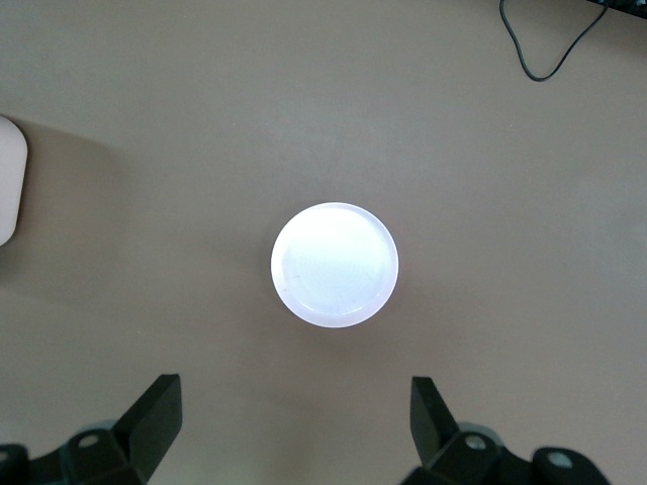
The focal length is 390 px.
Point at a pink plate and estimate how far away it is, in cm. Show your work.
Pixel: (335, 263)
Opposite edges: (289, 220), (379, 309)
Apparent span = sqrt((379 - 289)^2 + (309 - 220)^2) = 127 px
Actual span ≈ 18.7 cm
Distance = focal length * actual span / apparent span = 390 * 18.7 / 127 = 57.4 cm
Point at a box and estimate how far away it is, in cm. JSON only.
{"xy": [8, 192], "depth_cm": 55.0}
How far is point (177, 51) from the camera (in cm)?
55.9
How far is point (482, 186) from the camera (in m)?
0.574
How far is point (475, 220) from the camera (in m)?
0.580
